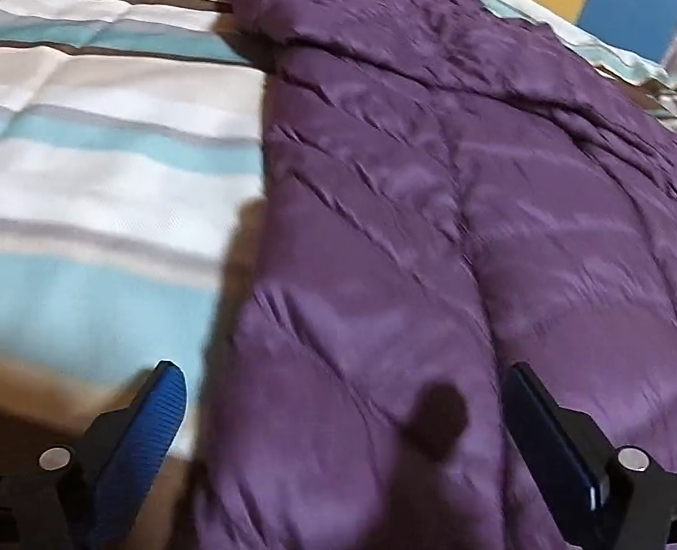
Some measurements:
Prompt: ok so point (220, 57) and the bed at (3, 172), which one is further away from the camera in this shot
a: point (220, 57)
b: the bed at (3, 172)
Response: a: point (220, 57)

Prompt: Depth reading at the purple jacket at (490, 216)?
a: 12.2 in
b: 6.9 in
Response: b: 6.9 in

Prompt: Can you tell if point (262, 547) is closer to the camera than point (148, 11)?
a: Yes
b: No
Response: a: Yes

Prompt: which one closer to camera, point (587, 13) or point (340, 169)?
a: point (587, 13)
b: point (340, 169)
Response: b: point (340, 169)

